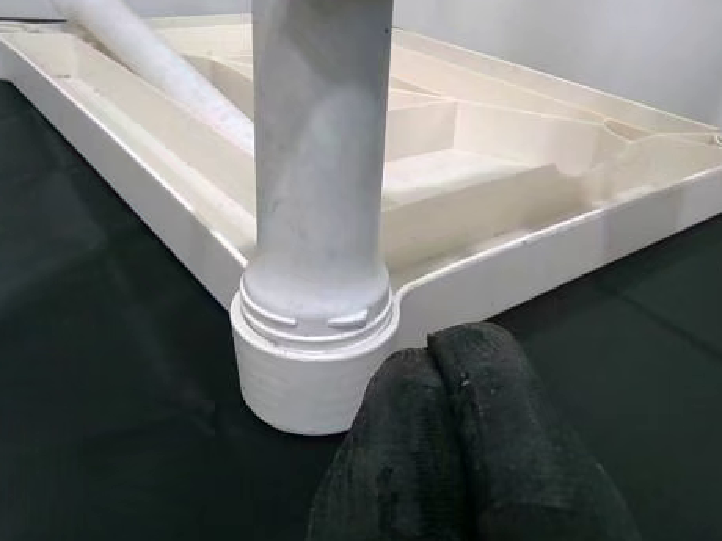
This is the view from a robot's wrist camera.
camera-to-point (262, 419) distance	22.8 centimeters
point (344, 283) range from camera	20.6 centimeters
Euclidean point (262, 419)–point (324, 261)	6.6 centimeters
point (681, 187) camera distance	35.0 centimeters
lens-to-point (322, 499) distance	7.2 centimeters
